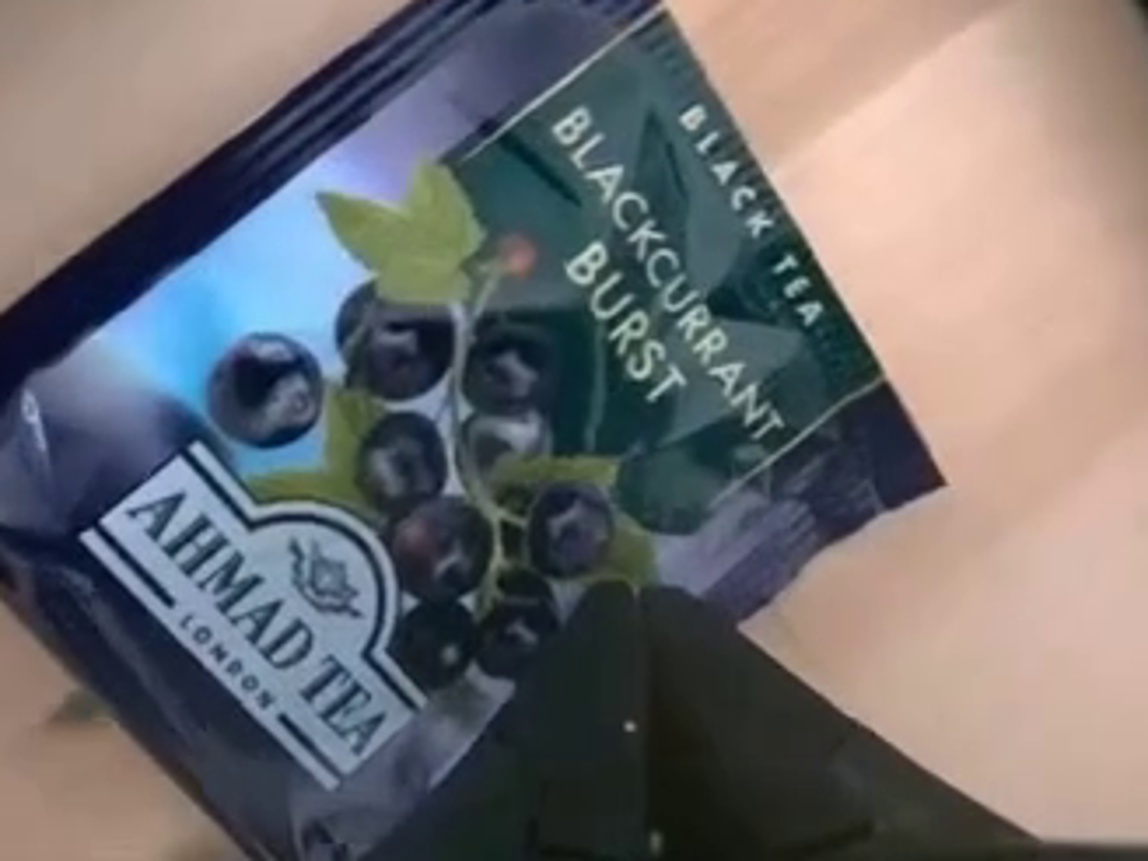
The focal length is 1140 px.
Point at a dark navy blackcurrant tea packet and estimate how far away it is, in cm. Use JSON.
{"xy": [449, 372], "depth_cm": 9.9}
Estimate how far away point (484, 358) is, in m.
0.10
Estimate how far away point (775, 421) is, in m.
0.11
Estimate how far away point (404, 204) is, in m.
0.10
